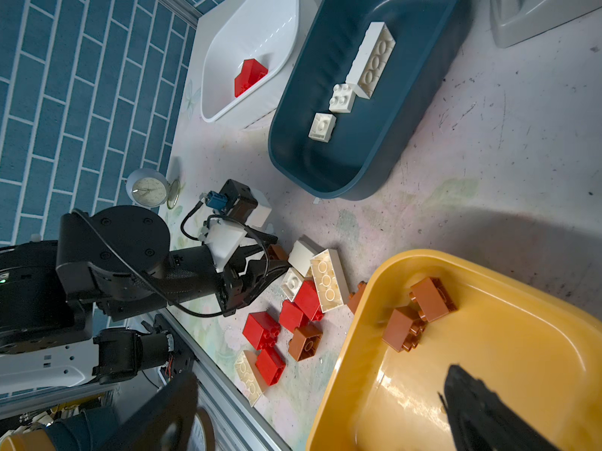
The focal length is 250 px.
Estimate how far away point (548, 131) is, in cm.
20.7
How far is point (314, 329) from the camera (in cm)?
31.8
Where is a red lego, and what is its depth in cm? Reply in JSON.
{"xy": [261, 331], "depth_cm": 34.7}
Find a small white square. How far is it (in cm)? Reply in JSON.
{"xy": [323, 123], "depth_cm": 33.9}
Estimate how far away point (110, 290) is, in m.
0.21
